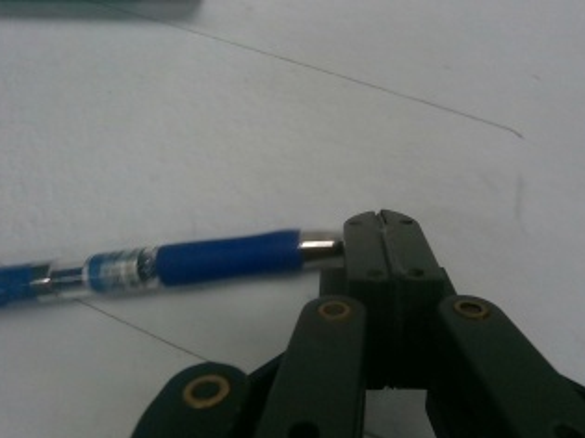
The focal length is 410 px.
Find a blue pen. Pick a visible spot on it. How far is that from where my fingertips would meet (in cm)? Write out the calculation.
Where the fingertips would meet: pixel (372, 245), depth ≈ 11.2 cm
Blue pen: pixel (186, 264), depth ≈ 11.3 cm
Forward = object depth - fingertip depth = 11.3 - 11.2 = 0.1 cm
Right of the fingertips ≈ -5.2 cm
Down from the fingertips ≈ 0.5 cm
Total distance = √(forward² + right² + down²) = √(0.1² + (-5.2)² + 0.5²) = 5.2 cm
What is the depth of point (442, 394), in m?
0.069
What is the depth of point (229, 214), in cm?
12.2
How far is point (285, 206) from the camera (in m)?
0.121
